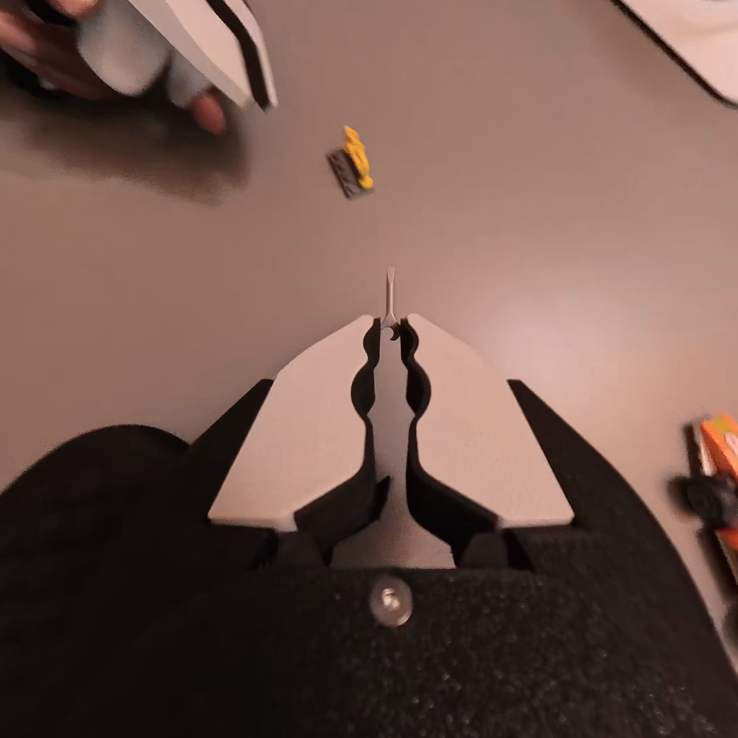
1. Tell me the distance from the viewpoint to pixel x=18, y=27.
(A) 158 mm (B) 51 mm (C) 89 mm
(A) 158 mm
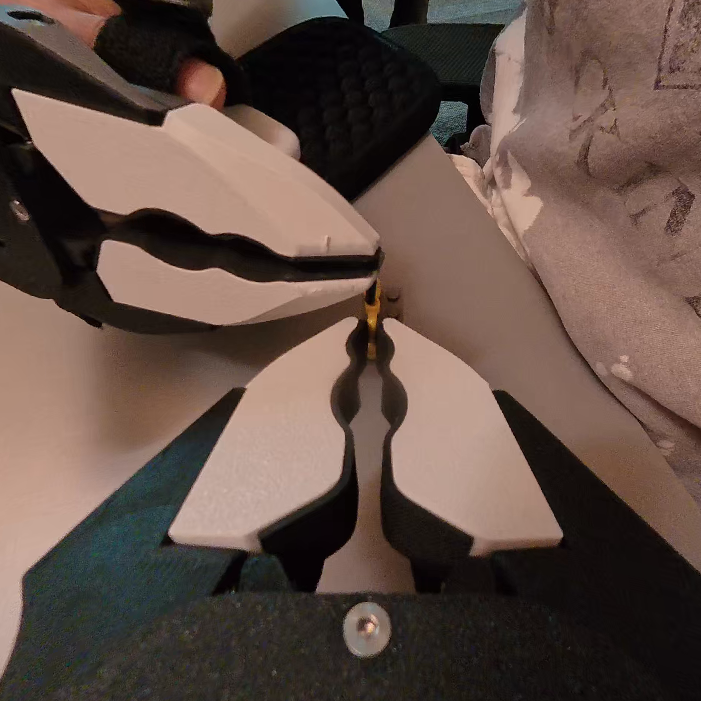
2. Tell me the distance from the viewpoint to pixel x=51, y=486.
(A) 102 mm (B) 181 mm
(B) 181 mm
